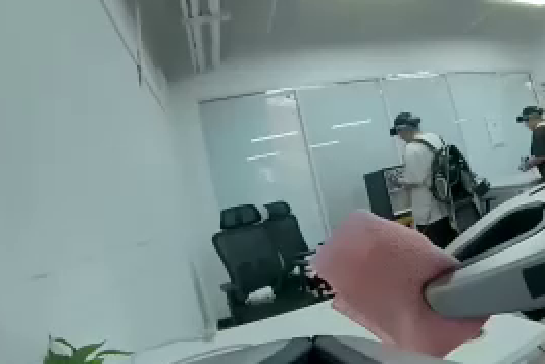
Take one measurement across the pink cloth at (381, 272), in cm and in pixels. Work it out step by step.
True size ~ 11.3 cm
Edge pixels: (331, 238), (474, 336)
Size in the image = sqrt((474 - 331)**2 + (336 - 238)**2) = 173 px
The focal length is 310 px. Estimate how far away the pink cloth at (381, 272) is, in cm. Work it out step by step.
Depth = focal length * true size / size in the image = 310 * 11.3 / 173 = 20.2 cm
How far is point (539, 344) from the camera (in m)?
0.489
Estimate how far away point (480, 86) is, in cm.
400.7
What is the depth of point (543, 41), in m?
4.204
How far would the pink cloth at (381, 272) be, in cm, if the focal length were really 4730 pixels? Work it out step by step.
Depth = focal length * true size / size in the image = 4730 * 11.3 / 173 = 309.0 cm
